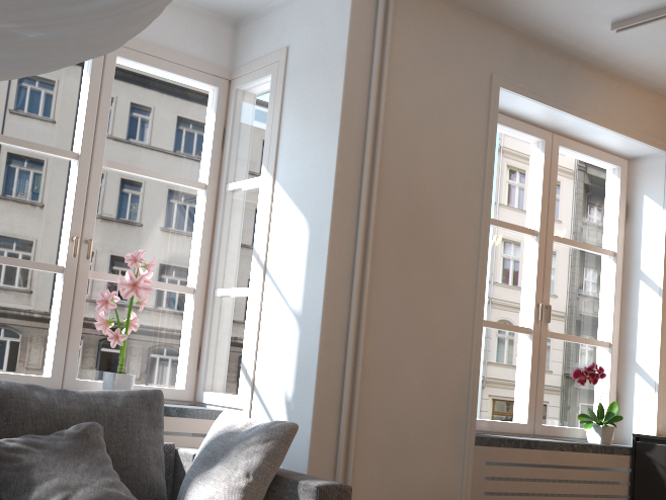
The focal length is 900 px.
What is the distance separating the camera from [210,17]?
456 centimetres

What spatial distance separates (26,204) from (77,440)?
170 ft

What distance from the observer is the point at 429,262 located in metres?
4.09

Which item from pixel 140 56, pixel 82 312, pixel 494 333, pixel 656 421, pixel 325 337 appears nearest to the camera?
pixel 325 337

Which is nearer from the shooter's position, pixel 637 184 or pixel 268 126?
pixel 268 126

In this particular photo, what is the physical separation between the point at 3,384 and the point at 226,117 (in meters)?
1.93

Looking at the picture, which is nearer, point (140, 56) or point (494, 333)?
point (140, 56)

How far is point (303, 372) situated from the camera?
3.72 meters

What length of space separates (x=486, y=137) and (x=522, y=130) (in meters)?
0.61

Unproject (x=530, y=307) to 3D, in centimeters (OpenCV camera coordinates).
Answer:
(338, 98, 1566)

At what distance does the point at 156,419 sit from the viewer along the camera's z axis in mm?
3538

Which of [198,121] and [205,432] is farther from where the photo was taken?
[198,121]

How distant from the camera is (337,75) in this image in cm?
388

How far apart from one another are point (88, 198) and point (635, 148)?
3108mm

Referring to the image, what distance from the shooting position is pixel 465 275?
422cm

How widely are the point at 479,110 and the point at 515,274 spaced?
4662 centimetres

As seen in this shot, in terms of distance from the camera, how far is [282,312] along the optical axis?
154 inches

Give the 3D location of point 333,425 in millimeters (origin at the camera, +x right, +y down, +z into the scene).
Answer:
(1, 724, 3688)

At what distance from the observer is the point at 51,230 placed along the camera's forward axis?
171 ft

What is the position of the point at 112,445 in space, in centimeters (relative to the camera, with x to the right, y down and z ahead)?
(-83, 74, 331)

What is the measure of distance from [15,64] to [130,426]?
6.91ft

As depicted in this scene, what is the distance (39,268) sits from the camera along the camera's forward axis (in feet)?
12.9

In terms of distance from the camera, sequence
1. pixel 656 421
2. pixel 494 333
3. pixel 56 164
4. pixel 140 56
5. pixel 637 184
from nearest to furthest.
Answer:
1. pixel 140 56
2. pixel 656 421
3. pixel 637 184
4. pixel 494 333
5. pixel 56 164
